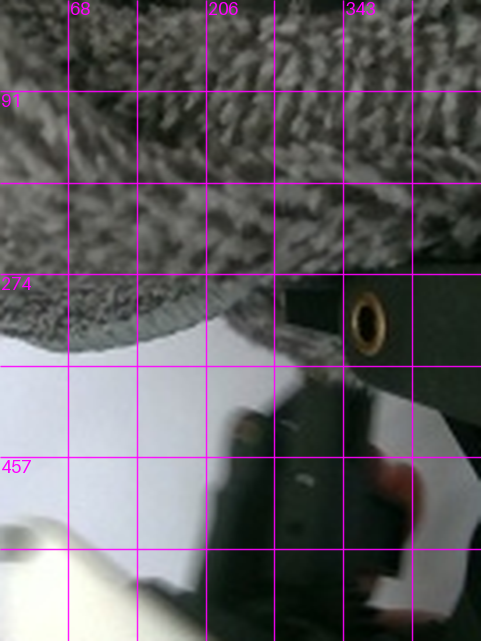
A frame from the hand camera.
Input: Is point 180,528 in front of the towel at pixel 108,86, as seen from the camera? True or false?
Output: false
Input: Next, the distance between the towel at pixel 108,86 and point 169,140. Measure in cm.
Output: 0.9
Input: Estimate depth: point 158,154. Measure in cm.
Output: 6.9
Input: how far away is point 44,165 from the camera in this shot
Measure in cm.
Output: 6.6
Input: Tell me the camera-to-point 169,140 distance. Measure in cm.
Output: 7.2
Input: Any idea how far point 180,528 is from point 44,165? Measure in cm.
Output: 24.5
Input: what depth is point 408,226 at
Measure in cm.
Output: 6.9
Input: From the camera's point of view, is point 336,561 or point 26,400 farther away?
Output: point 26,400
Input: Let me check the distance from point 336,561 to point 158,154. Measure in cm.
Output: 11.4
